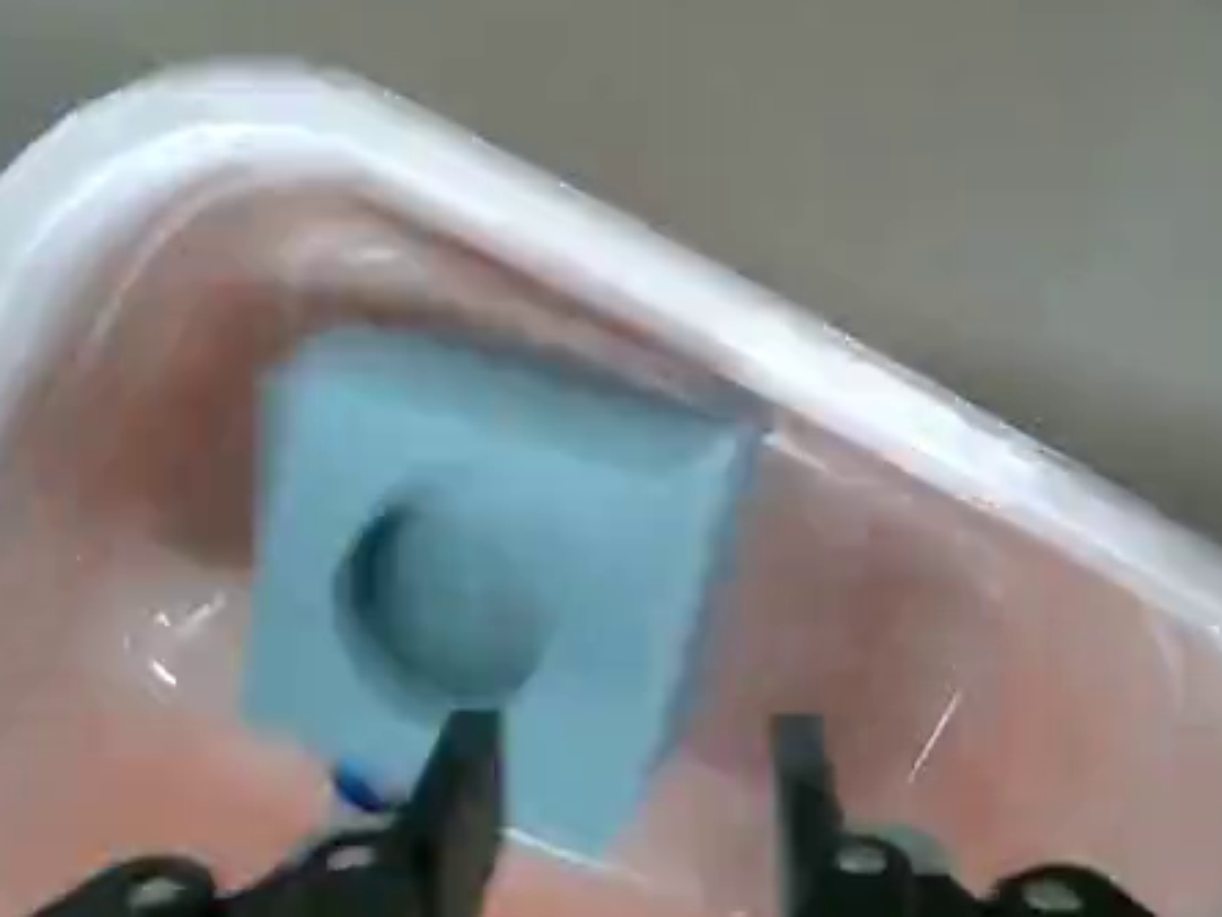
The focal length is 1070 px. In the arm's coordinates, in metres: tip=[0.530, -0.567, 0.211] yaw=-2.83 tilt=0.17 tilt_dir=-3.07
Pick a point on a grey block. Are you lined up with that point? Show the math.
Grey block: at (487, 572)
Going straight down, the gripper lands at: (597, 556)
Offset right in the image ≈ -0.027 m
Offset up in the image ≈ -0.007 m
Image right, in the arm's axes = (cos(yaw), sin(yaw)) = (cos(-2.83), sin(-2.83)) = (-0.952, -0.307)
Image up, in the arm's axes = (-sin(yaw), cos(yaw)) = (0.307, -0.952)
Move = offset right × image right + offset up × image up = -0.027 × (-0.952, -0.307) + (-0.007) × (0.307, -0.952) = (0.024, 0.015) m
Goal = tip + move = (0.530, -0.567) + (0.024, 0.015) = (0.554, -0.552) m
Distance to move = √(0.024² + 0.015²) = 0.028 m
Lined up (within 0.02 m)? 0.028 ≥ 0.02, so no
